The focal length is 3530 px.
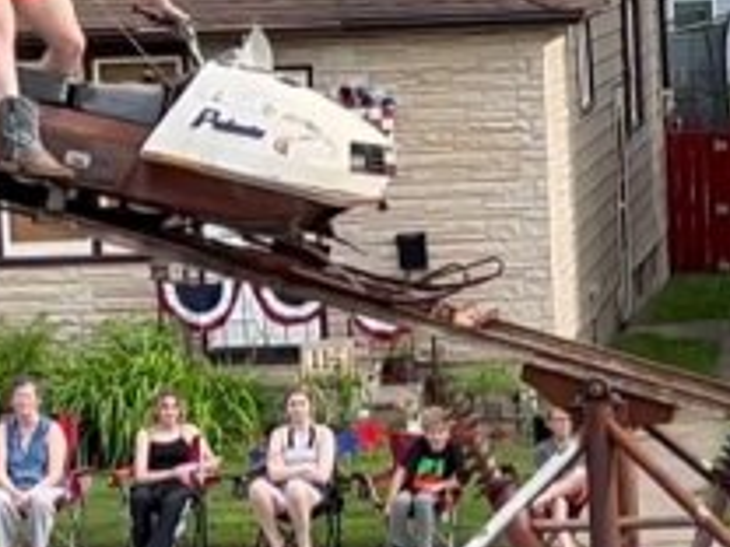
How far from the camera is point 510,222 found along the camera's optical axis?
26007mm

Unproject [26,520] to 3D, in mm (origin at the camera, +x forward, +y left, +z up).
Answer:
(21067, 1999, -1464)

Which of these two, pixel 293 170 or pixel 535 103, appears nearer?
pixel 293 170

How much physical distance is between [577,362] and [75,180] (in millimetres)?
1798

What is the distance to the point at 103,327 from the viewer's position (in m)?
25.5

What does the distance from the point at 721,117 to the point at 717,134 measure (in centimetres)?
455

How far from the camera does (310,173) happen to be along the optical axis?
36.3 feet

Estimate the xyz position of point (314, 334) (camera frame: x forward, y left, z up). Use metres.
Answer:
(25.38, 0.36, -0.44)

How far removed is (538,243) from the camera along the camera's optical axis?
85.4 feet

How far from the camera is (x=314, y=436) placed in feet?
68.7

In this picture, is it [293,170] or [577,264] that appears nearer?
[293,170]

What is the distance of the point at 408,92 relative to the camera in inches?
1016

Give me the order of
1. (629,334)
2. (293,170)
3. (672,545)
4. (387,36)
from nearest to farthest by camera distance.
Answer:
(293,170)
(672,545)
(387,36)
(629,334)

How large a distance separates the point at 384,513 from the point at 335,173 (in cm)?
1049

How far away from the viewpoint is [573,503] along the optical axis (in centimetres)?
1843

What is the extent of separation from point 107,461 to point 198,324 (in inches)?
80.1

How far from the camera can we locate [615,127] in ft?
106

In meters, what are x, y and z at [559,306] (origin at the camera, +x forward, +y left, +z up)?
(26.31, -1.45, -0.25)

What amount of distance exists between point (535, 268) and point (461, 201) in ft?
2.41

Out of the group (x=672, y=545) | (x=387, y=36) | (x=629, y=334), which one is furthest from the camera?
(x=629, y=334)

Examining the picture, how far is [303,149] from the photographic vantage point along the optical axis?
11.1m

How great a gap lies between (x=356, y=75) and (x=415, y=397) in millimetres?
2729

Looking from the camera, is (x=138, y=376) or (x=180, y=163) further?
(x=138, y=376)
